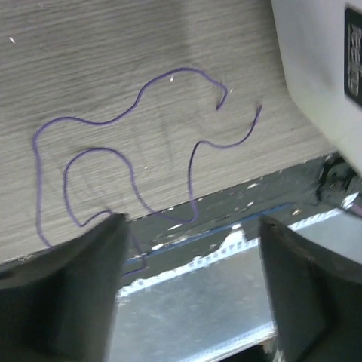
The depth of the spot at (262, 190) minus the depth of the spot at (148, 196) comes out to 4.7 cm.
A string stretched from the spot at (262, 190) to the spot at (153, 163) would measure 13.6 cm.
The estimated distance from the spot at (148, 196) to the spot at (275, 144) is 13.0 cm.
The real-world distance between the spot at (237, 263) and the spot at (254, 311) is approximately 20.3 cm.
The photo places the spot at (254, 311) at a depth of 54.9 cm.
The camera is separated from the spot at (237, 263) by 40.6 cm.
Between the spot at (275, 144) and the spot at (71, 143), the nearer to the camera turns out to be the spot at (71, 143).
